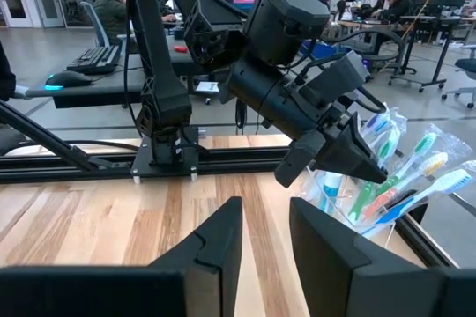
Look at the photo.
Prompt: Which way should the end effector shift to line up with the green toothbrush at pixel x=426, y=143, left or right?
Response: right

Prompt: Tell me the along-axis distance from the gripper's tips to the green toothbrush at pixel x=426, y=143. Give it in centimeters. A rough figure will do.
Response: approximately 21 cm

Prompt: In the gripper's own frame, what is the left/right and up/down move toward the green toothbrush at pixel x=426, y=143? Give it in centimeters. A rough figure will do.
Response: 20 cm right, then 4 cm down

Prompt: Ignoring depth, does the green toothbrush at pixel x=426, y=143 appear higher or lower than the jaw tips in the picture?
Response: higher

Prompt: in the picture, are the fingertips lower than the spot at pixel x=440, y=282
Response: no

